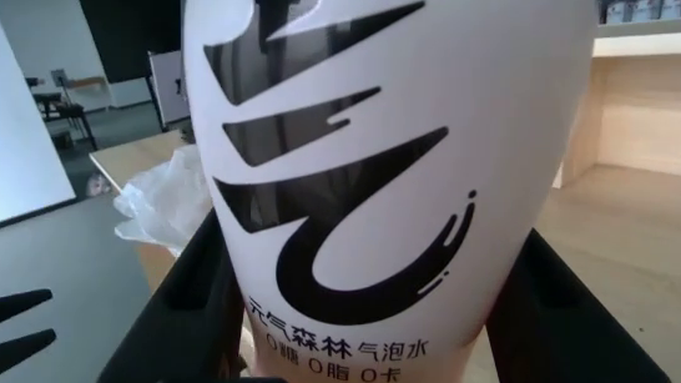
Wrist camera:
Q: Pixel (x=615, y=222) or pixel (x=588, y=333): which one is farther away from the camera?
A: pixel (x=615, y=222)
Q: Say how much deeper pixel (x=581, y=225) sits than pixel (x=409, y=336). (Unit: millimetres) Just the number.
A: 358
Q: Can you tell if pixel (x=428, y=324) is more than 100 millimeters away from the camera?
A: no
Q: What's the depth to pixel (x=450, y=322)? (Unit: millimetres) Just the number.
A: 79
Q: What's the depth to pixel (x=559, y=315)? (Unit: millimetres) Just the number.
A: 77
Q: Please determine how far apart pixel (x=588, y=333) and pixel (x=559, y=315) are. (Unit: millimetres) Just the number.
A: 5
